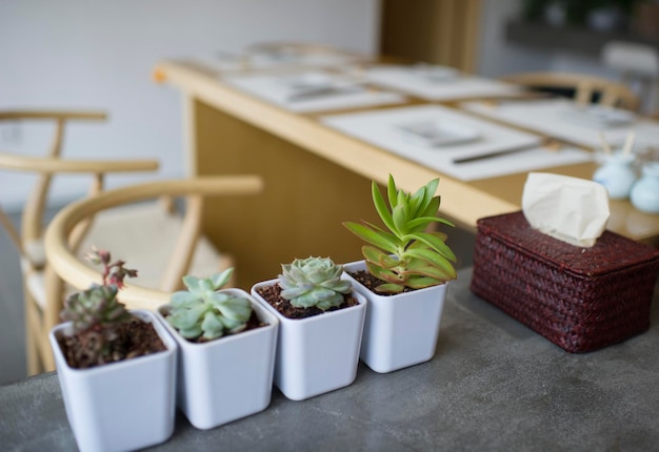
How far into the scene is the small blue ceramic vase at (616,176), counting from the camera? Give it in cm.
Estimated at 176.8 centimetres.
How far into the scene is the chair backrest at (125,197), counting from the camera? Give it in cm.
Estimated at 195.8 centimetres.
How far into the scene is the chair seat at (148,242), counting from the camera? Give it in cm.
Estimated at 240.4 centimetres.
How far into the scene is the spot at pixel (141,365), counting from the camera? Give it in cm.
Estimated at 124.2 centimetres.
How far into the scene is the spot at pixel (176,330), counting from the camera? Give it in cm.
Estimated at 129.0 centimetres.
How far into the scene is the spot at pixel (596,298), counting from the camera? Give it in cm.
Estimated at 143.4 centimetres.
